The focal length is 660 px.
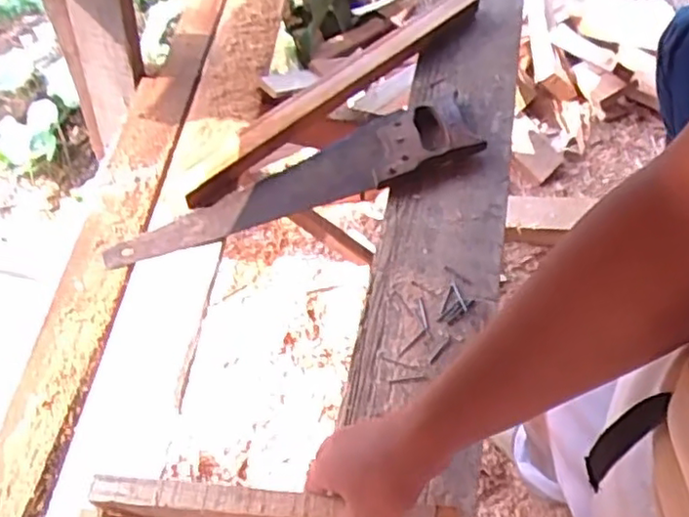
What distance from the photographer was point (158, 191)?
0.846 meters

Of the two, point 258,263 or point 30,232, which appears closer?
point 258,263

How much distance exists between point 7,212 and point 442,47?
188.5cm

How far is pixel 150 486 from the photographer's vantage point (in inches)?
21.94

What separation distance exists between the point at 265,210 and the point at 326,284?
1.796ft

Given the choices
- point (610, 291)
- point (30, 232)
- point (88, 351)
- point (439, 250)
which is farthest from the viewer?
point (30, 232)

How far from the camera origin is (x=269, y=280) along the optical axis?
4.346 ft

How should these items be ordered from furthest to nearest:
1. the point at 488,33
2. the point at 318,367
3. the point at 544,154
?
1. the point at 544,154
2. the point at 318,367
3. the point at 488,33

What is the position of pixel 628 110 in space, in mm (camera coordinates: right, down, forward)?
(767, -397, 1764)

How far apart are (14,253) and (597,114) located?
1888 millimetres

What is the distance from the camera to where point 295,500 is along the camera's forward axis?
1.821 feet

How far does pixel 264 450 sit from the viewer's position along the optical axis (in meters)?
1.140

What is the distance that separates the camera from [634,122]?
1.742 m

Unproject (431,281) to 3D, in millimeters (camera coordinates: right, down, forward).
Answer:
(104, 28, 779)

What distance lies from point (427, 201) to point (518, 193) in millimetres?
819

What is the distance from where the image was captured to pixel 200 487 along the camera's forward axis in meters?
0.560

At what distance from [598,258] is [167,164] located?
627mm

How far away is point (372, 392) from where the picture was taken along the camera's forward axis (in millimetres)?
699

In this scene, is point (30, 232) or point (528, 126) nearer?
point (528, 126)

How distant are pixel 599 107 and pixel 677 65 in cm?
42.5

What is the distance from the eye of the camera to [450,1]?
40.47 inches

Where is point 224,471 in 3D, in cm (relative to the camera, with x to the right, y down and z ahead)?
(-19.7, 35.1, 108.6)

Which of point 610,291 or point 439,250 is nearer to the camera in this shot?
point 610,291
